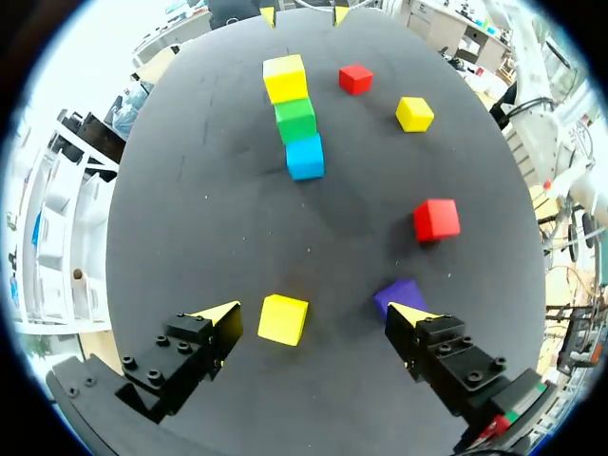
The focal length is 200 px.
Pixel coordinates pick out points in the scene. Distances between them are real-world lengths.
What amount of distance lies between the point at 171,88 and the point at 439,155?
0.497m

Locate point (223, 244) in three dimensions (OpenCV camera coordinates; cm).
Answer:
(-8.5, 1.2, 17.7)

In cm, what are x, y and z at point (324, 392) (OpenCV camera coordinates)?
(1.0, 14.8, 14.1)

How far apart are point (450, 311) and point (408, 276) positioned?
62 mm

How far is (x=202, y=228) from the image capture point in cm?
18.2

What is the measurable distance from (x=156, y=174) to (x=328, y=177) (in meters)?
0.233

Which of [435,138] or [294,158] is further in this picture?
[435,138]

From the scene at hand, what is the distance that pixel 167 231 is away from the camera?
0.606 ft

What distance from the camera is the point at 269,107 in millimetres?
211

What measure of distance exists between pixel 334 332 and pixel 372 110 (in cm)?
24.3

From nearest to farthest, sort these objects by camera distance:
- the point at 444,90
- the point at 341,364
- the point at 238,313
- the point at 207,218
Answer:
the point at 238,313
the point at 341,364
the point at 207,218
the point at 444,90

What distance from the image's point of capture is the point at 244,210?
183 millimetres

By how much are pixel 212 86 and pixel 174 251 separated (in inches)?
10.65

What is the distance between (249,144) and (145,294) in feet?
0.717

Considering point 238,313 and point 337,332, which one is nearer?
point 238,313

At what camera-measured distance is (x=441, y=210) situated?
0.141 metres

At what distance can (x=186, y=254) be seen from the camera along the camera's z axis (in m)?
0.178

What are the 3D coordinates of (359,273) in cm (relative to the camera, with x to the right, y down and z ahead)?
(3.9, 3.5, 16.4)

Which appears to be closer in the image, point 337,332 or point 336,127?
point 337,332

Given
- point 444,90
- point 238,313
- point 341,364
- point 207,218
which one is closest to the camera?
point 238,313

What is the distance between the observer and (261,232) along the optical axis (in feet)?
0.583

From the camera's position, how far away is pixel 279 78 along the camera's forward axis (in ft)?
0.365

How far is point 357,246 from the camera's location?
0.170 m
